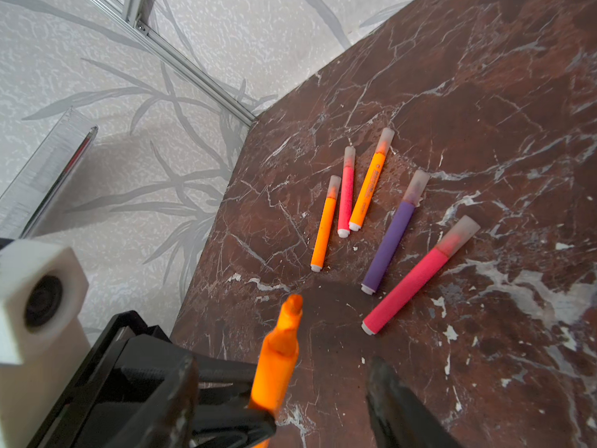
To reach the marble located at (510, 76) from the image centre, should the gripper move towards or away from the image's left edge?
Answer: away from
Would the marble get closer to the centre if the camera's view shifted left?
Answer: no
